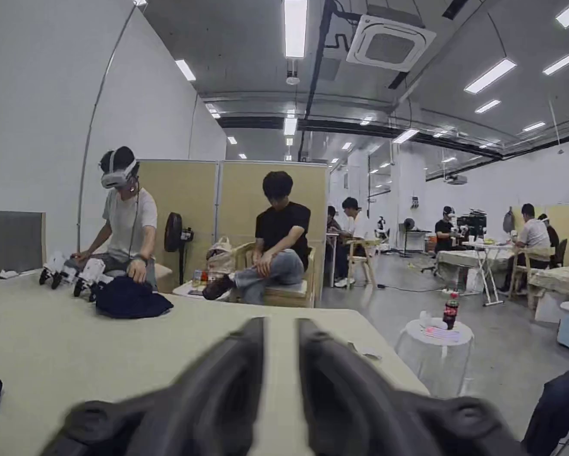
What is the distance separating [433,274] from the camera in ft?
13.72

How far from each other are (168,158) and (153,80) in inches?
44.06

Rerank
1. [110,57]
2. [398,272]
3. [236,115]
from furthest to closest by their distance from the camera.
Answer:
[236,115] → [398,272] → [110,57]

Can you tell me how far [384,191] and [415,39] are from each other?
588.6cm

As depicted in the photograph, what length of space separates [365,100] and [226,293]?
7.91m

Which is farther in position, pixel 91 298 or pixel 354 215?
pixel 354 215

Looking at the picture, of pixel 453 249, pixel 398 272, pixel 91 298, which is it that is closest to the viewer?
pixel 91 298

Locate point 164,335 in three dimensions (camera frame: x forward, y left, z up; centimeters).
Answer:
(72.6, 40.6, -37.0)

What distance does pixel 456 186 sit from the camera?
24.215 ft

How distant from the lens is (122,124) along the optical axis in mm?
1984

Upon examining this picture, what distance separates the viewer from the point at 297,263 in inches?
57.07

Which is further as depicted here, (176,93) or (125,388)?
(176,93)

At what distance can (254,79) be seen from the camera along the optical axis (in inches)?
259.28

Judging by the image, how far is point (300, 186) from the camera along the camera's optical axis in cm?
208.8

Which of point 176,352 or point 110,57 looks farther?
point 110,57

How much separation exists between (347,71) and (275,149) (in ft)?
10.79

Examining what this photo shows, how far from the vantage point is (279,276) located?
1537mm

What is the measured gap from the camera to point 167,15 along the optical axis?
358.8 cm

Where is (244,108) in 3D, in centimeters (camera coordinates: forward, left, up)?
(702.9, 122.8, 372.5)

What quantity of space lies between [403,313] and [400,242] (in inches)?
219.01

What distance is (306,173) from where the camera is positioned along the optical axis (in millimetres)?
2097

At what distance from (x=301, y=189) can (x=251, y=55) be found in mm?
5479

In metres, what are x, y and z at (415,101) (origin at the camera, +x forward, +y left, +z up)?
(6.469, -4.220, 3.999)
